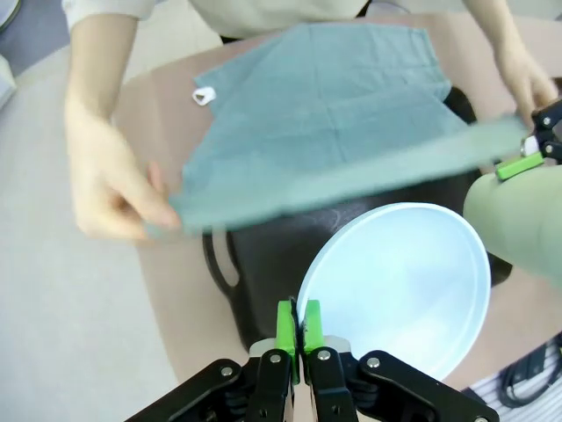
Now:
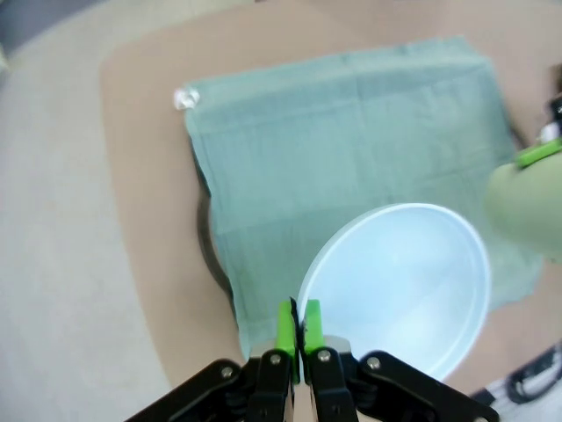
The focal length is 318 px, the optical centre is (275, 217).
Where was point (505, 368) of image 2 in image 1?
[487, 371]
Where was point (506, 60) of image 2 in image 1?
[480, 81]
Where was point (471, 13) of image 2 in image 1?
[446, 39]
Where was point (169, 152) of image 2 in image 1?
[172, 181]
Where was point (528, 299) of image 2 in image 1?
[507, 305]
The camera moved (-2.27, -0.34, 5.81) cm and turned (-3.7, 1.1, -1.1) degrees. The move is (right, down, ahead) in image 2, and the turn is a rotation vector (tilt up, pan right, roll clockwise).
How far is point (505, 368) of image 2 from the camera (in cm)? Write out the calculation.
In image 1: (487, 371)
Lens distortion: too large to triangulate
Depth by eye ≈ 37.6 cm
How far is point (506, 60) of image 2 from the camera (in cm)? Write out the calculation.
In image 1: (480, 81)
Lens distortion: too large to triangulate
Depth by eye ≈ 39.4 cm
